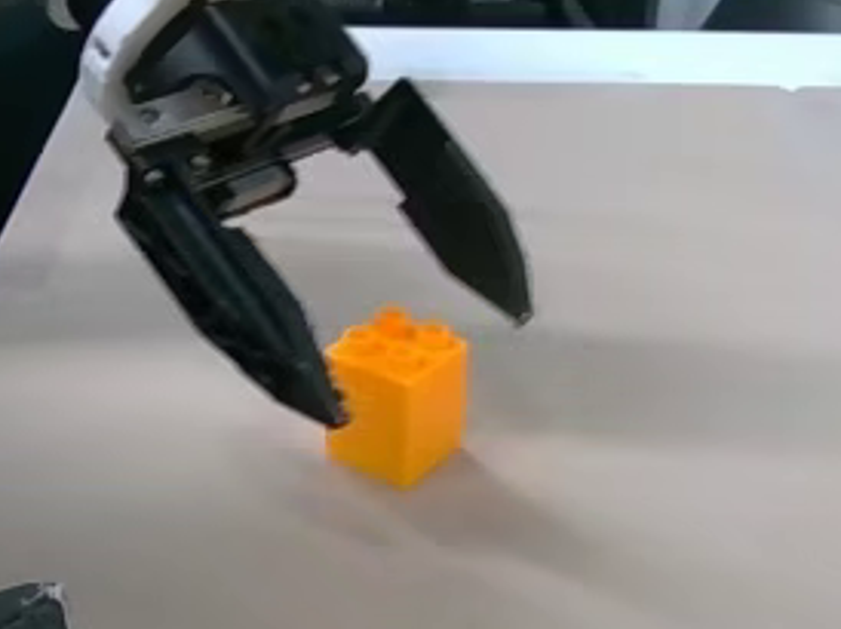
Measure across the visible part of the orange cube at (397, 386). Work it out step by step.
True size: about 4.9 cm
Edge pixels: (397, 308), (397, 483)
Apparent size = 483 - 308 = 175 px
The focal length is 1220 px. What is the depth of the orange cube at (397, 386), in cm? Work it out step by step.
Depth = focal length * true size / apparent size = 1220 * 4.9 / 175 = 34.2 cm
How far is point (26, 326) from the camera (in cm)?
42.2
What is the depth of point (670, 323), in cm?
42.9
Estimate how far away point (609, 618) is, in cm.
29.9
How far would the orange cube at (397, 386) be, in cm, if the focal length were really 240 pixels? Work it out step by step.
Depth = focal length * true size / apparent size = 240 * 4.9 / 175 = 6.7 cm
